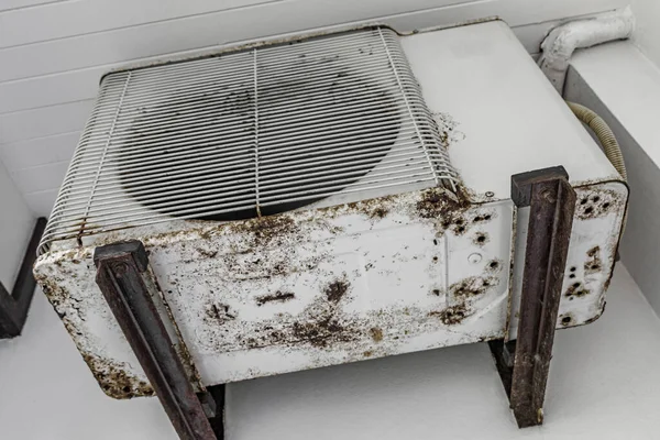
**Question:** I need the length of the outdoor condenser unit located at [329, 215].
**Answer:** I'd guess 80 cm.

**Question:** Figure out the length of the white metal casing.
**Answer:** 75 cm.

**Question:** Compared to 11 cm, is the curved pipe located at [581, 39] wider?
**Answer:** No

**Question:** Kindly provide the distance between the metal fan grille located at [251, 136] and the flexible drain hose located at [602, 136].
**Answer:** About 53 cm, straight-line.

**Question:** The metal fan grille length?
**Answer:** Approximately 52 cm.

